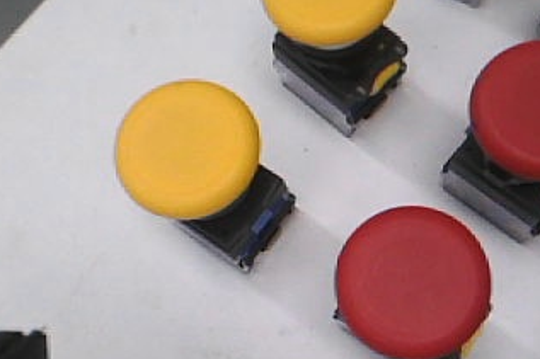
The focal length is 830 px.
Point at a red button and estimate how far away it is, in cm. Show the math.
Location: (413, 274)
Edges: (336, 284), (489, 284)
Size in the image = 489 - 336 = 153 px
Actual size ~ 3.7 cm
Depth = focal length * actual size / size in the image = 830 * 3.7 / 153 = 20.1 cm
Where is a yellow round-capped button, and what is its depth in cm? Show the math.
Location: (189, 138)
Edges: (116, 149), (259, 149)
Size in the image = 259 - 116 = 143 px
Actual size ~ 3.7 cm
Depth = focal length * actual size / size in the image = 830 * 3.7 / 143 = 21.5 cm
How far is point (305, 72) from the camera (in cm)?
26.3
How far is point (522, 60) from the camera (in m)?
0.217
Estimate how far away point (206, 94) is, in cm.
21.8
